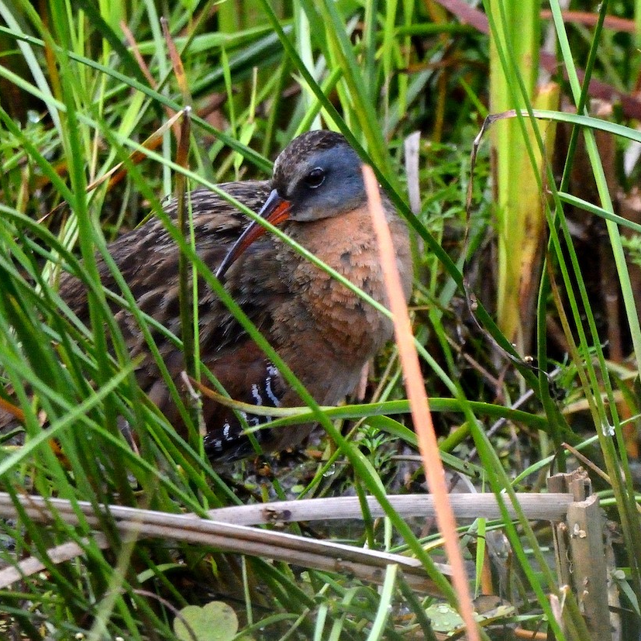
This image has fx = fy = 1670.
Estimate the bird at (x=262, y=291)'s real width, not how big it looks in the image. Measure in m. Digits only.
0.092
